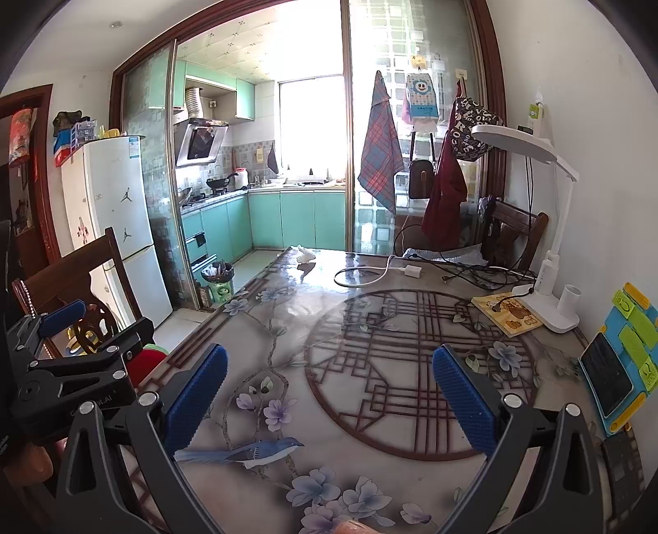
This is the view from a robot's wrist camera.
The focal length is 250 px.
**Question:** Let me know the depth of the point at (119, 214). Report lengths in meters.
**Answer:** 1.192 meters

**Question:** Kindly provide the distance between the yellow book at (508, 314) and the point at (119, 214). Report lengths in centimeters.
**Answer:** 199.8 centimeters

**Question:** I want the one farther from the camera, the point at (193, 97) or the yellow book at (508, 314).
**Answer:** the point at (193, 97)

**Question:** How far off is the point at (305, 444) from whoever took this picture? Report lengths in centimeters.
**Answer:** 26.1 centimeters

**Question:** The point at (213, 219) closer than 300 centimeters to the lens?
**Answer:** yes

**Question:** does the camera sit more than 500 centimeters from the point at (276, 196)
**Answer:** no

